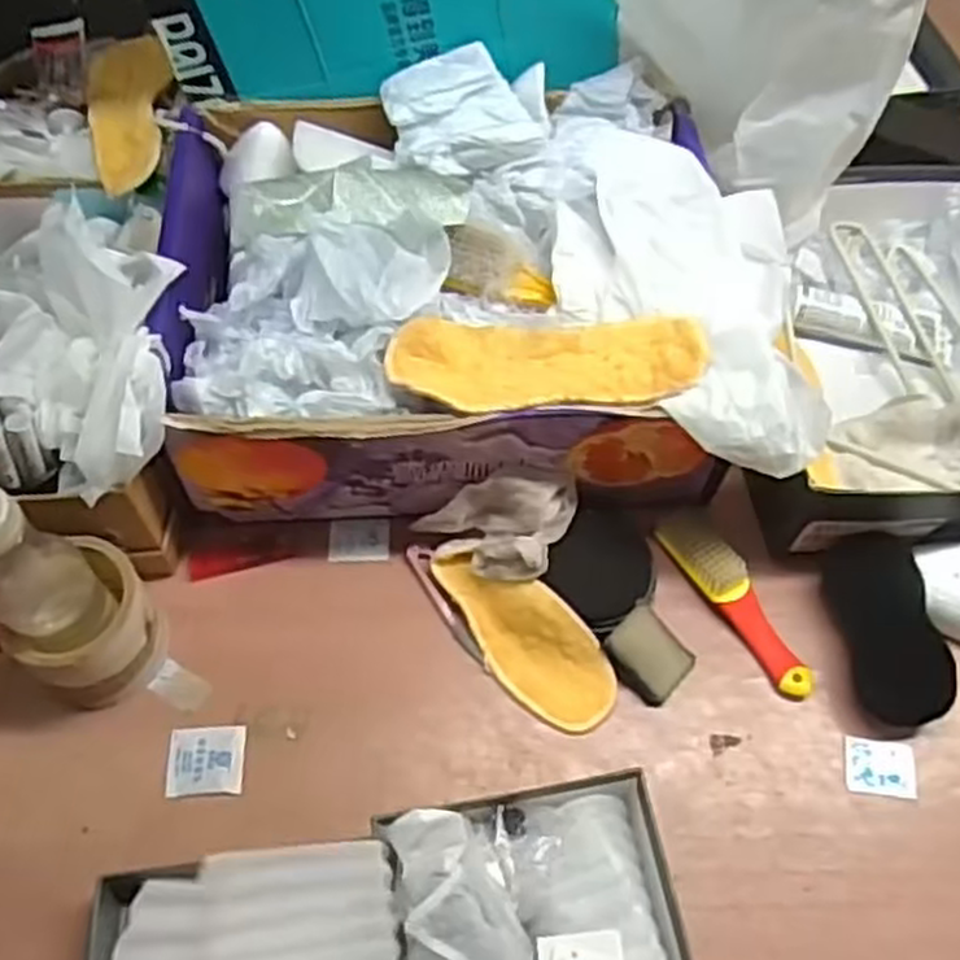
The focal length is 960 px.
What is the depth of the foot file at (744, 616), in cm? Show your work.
Edges: (669, 512), (812, 691)
Real size ≈ 16.3 cm
Size in the image = √((812 - 669)² + (691 - 512)²) = 229 px
Distance = focal length × real size / size in the image = 960 × 16.3 / 229 = 68.3 cm
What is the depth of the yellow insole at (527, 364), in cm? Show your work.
Edges: (383, 364), (705, 364)
Real size ≈ 20.9 cm
Size in the image = 705 - 383 = 322 px
Distance = focal length × real size / size in the image = 960 × 20.9 / 322 = 62.3 cm
